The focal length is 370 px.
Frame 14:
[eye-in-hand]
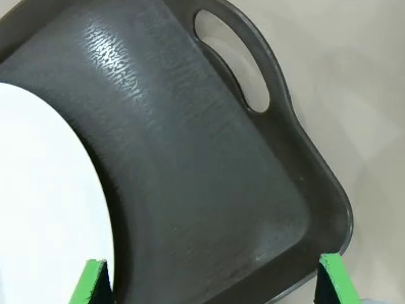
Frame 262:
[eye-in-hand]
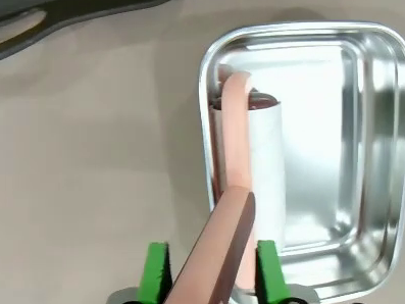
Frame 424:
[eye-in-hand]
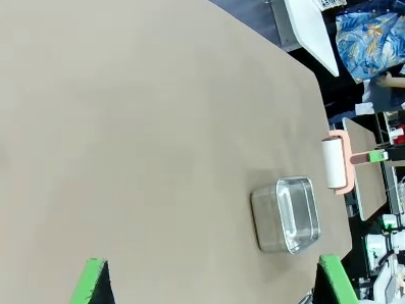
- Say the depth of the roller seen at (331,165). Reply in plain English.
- The estimated depth of the roller seen at (331,165) from the camera is 73.4 cm.
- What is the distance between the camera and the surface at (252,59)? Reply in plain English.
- From the lens, the surface at (252,59) is about 76.0 cm away.
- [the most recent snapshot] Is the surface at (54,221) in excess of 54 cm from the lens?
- no
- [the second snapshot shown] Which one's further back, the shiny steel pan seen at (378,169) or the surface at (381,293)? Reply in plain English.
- Between the shiny steel pan seen at (378,169) and the surface at (381,293), the one lying at greater depth is the surface at (381,293).
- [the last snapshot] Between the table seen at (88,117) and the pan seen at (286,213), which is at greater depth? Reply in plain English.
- In terms of distance to the camera, between the table seen at (88,117) and the pan seen at (286,213) the larger belongs to the pan.
